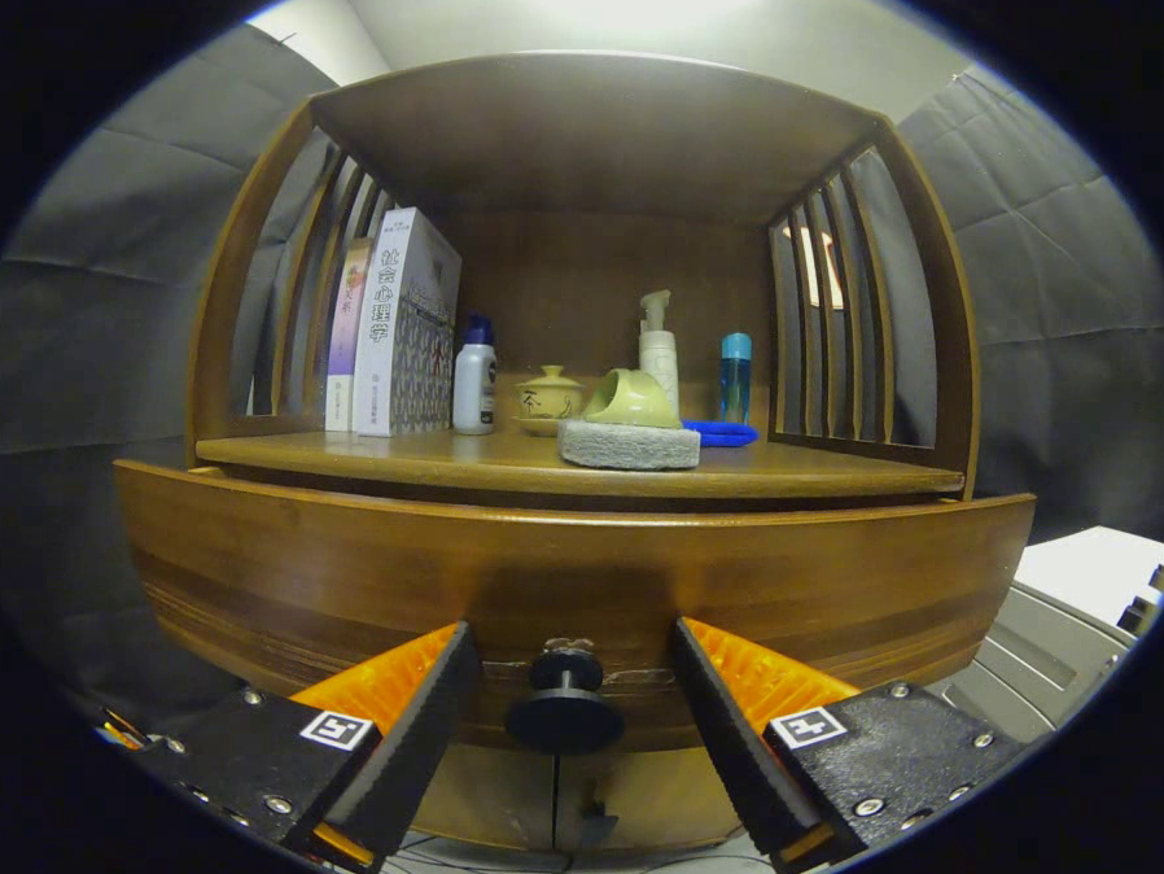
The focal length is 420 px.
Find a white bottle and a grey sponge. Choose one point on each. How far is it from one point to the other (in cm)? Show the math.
White bottle: at (477, 359), depth: about 40.1 cm
Grey sponge: at (598, 444), depth: about 21.2 cm
Offset across the image: about 14.5 cm
Depth offset = 40.1 - 21.2 = 18.9 cm
Distance = sqrt(offset across the image^2 + depth offset^2) = sqrt(14.5^2 + 18.9^2) = 23.8 cm
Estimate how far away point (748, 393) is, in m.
0.45
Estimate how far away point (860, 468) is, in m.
0.24
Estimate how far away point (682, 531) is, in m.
0.14
